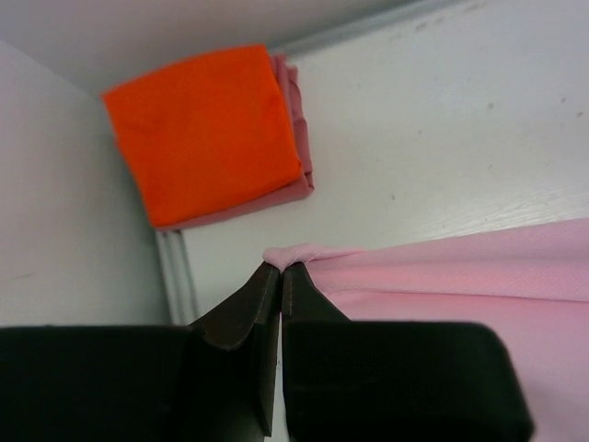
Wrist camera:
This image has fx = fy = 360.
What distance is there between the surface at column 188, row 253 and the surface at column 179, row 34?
12.5 inches.
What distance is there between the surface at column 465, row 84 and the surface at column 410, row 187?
6.5 inches.
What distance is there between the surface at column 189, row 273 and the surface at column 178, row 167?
6.3 inches.
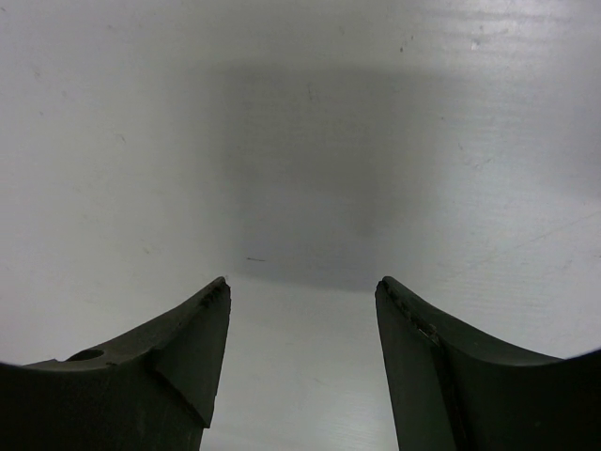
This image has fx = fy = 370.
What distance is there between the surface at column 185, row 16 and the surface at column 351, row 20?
2.3 inches.
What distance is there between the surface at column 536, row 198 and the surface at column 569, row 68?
1.8 inches.
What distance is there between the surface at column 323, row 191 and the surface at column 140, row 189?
3.4 inches.
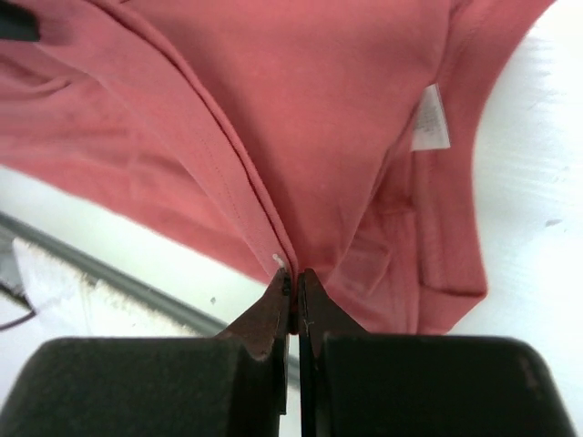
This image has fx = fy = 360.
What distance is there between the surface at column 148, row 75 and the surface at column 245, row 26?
2.2 inches.
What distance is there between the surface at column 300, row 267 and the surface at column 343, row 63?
3.8 inches.
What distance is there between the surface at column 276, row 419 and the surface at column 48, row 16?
7.3 inches.
